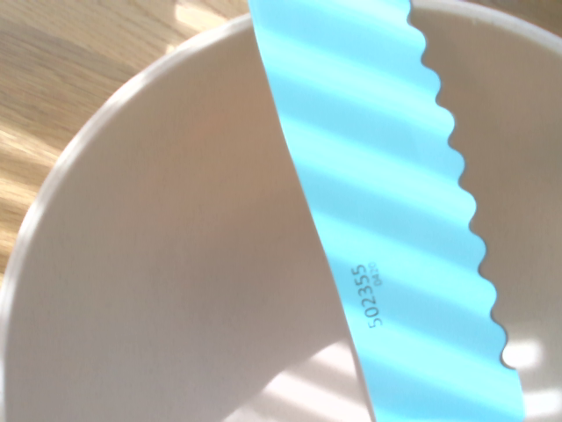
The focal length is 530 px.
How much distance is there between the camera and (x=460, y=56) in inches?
5.45

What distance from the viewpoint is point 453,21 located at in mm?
130

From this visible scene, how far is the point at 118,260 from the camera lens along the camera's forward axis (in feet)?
0.51

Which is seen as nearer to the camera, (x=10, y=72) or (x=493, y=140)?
(x=493, y=140)

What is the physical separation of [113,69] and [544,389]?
203mm

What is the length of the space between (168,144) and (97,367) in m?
0.07

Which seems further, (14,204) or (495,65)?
(14,204)

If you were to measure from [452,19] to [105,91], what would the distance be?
14.2 centimetres

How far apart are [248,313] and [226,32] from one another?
0.11 metres

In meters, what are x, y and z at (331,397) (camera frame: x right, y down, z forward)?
(0.020, 0.072, 0.208)

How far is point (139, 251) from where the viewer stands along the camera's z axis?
162 millimetres

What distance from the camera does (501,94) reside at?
146 millimetres

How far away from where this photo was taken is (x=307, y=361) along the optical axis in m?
0.21

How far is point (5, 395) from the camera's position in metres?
0.12

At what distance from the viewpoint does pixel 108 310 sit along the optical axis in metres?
0.16

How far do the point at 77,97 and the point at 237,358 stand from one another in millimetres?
122

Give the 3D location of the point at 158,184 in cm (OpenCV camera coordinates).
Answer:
(-3.6, -0.8, 15.5)

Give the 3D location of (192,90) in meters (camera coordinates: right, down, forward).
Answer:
(-0.022, -0.031, 0.136)

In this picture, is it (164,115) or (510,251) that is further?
(510,251)

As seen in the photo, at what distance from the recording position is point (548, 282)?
7.23 inches

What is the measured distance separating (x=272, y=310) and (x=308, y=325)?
1.6 cm
